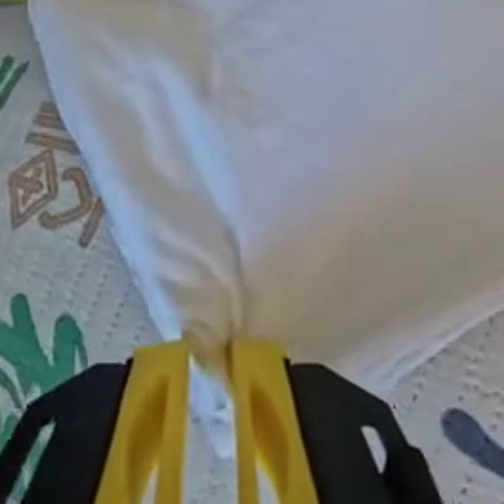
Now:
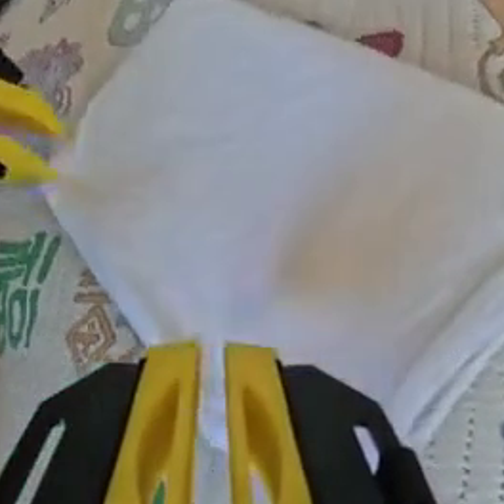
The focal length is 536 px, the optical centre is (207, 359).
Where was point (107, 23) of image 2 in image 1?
out of view
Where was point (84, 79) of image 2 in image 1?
out of view
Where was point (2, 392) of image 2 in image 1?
out of view
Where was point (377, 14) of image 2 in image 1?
out of view
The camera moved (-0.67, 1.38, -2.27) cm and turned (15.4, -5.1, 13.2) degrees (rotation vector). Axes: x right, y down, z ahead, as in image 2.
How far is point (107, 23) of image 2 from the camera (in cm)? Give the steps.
Same point in image 1: out of view, so can't triangulate
Depth by eye ≈ 34.7 cm
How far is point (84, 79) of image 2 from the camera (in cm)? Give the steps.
Same point in image 1: out of view, so can't triangulate
Depth by eye ≈ 33.8 cm
